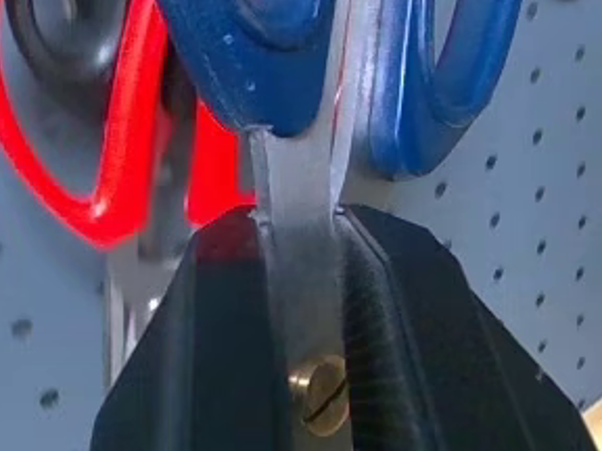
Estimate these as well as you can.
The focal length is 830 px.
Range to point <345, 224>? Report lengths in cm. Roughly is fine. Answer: About 9 centimeters
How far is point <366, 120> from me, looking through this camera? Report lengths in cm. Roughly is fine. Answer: About 11 centimeters
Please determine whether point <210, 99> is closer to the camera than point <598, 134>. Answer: Yes
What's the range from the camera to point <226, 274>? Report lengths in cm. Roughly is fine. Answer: About 8 centimeters
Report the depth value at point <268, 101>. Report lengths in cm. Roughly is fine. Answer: About 8 centimeters
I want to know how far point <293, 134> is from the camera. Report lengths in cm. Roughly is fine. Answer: About 9 centimeters
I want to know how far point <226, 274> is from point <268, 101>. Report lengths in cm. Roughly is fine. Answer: About 2 centimeters
